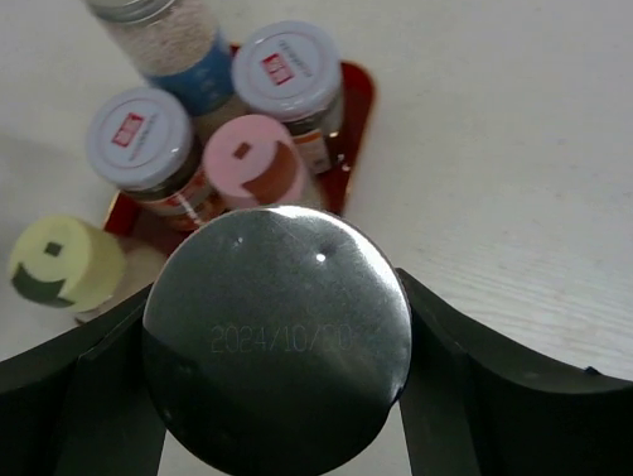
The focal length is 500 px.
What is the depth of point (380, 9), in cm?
40.0
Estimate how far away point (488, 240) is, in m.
0.327
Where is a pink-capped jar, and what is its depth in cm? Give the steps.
Location: (254, 166)
Edges: (219, 195), (299, 152)
Size in the image = √((299 − 219)² + (195 − 152)²) = 91 px
True size ≈ 4.6 cm
Distance = focal length × true size ÷ size in the image = 500 × 4.6 ÷ 91 = 25.3 cm
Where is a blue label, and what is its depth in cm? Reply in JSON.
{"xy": [203, 86], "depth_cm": 31.6}
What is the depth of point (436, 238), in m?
0.333
